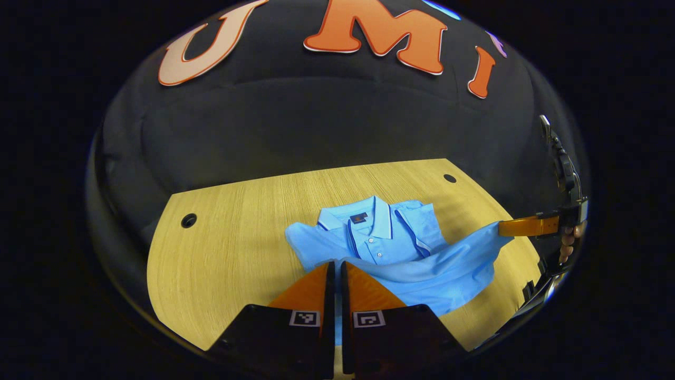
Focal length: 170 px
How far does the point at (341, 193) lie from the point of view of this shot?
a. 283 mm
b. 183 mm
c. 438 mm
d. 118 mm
c. 438 mm
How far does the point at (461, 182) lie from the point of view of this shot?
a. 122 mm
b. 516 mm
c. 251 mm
b. 516 mm
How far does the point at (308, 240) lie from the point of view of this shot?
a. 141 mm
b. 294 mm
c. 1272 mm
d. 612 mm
b. 294 mm
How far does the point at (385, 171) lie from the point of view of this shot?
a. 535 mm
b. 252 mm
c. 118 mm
a. 535 mm
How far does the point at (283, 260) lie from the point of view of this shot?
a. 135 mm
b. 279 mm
b. 279 mm
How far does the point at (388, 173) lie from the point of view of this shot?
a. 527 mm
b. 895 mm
a. 527 mm
